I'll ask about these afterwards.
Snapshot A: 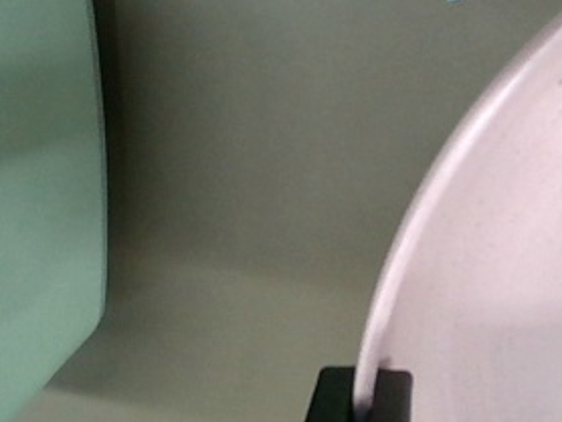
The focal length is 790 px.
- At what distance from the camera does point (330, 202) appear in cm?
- 42.5 centimeters
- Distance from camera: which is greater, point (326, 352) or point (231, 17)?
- Point (326, 352)
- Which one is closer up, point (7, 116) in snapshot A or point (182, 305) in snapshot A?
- Point (7, 116) in snapshot A
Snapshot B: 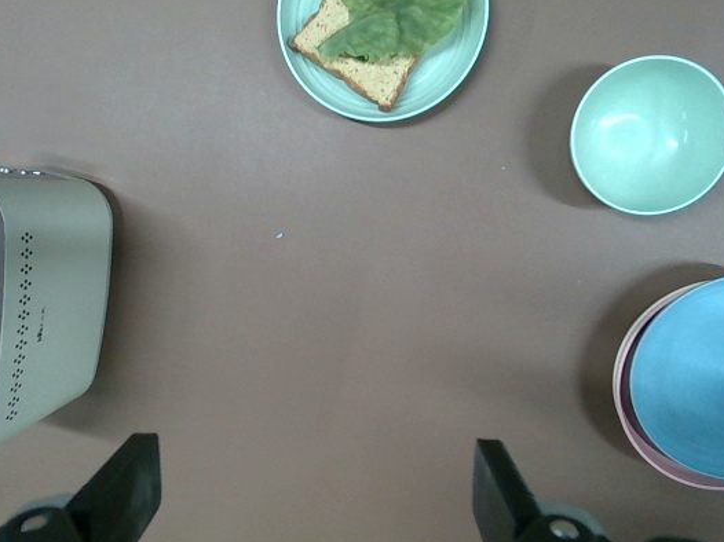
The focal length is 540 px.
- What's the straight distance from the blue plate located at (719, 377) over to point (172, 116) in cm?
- 60.4 centimeters
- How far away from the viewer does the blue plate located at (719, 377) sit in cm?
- 51.6 centimeters
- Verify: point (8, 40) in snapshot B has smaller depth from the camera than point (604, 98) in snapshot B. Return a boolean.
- False
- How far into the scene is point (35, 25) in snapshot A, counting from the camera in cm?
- 35.7 centimeters
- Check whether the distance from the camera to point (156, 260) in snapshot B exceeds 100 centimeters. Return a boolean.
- False
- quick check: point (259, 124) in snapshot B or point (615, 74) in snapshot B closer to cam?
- Point (615, 74) in snapshot B
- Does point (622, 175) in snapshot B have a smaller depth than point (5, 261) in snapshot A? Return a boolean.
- False
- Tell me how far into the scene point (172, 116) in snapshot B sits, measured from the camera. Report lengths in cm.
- 55.2 centimeters
